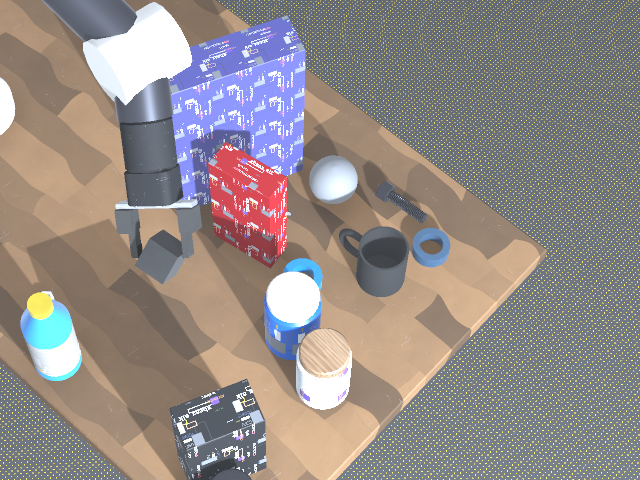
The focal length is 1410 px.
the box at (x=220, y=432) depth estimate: 162 centimeters.
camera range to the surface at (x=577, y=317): 287 centimeters.
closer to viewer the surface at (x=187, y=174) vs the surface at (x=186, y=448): The surface at (x=186, y=448).
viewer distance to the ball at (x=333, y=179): 191 centimeters.
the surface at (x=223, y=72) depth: 172 centimeters.
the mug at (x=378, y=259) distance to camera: 192 centimeters.
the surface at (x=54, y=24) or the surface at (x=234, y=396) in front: The surface at (x=234, y=396).
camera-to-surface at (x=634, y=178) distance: 304 centimeters.
